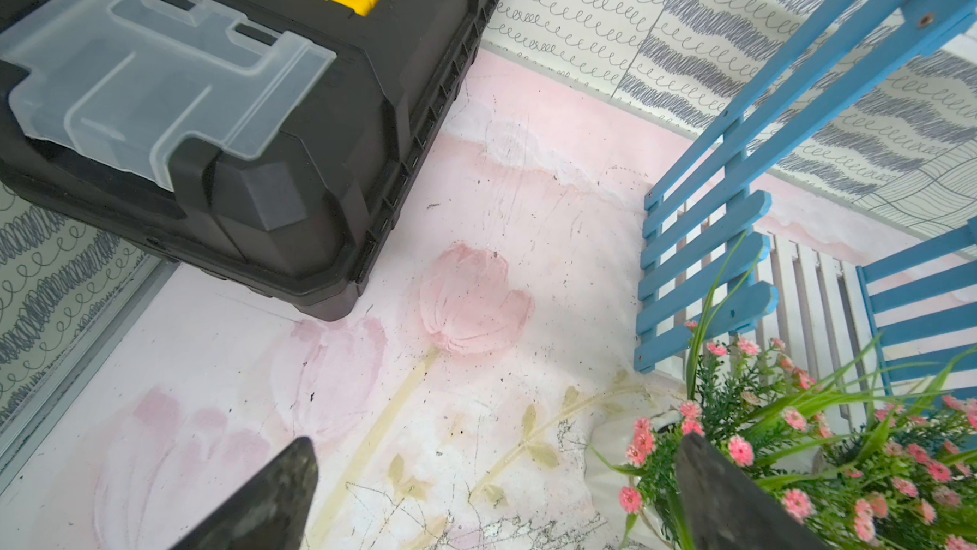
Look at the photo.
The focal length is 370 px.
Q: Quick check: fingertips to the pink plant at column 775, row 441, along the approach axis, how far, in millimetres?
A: 74mm.
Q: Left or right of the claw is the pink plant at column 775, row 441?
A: Right.
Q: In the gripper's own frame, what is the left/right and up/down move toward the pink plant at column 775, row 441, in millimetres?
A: Right: 155mm / down: 94mm.
